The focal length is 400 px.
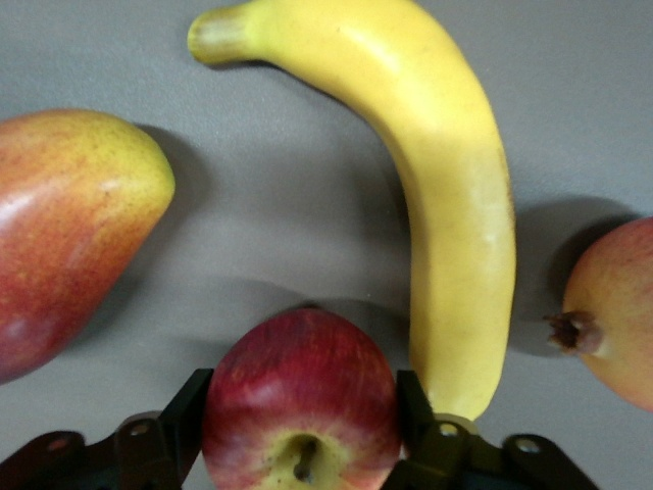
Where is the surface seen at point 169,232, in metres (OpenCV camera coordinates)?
(-0.069, -0.007, 0.169)

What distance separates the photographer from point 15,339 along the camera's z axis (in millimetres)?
124

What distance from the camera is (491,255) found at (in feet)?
0.444

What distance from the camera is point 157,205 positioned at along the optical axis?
0.136 meters

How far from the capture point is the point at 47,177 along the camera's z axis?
114mm

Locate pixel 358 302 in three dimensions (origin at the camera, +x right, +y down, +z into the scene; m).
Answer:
(0.013, 0.024, 0.179)

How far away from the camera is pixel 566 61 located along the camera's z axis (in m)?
0.163

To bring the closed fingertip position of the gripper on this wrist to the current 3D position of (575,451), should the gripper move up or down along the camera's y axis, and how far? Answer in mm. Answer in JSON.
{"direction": "down", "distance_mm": 41}

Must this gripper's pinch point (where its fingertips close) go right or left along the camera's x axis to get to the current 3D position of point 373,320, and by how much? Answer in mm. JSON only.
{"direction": "right", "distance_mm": 31}

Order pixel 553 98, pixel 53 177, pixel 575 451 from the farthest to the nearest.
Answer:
pixel 575 451 > pixel 553 98 > pixel 53 177

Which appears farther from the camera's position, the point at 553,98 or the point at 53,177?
the point at 553,98

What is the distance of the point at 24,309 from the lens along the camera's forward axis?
121 millimetres

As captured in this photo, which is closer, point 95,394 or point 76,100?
point 76,100

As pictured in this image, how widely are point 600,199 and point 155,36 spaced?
0.199 meters

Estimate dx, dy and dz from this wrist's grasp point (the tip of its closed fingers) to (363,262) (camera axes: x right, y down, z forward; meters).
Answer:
(0.025, -0.056, 0.011)

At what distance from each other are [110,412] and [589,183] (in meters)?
0.241

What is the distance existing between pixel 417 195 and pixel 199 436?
0.117 meters

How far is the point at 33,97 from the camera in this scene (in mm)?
156

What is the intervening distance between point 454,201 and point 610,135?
93 millimetres

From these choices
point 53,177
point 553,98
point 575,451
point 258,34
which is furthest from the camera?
point 575,451

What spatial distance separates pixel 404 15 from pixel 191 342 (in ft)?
0.509

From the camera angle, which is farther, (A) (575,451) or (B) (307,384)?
(A) (575,451)

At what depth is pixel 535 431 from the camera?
196 mm

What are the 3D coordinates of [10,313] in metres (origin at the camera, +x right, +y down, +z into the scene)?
(-0.098, 0.020, 0.120)

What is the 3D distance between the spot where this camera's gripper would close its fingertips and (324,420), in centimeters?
4.5

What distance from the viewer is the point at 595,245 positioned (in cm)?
15.6

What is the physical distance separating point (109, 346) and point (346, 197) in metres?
0.126
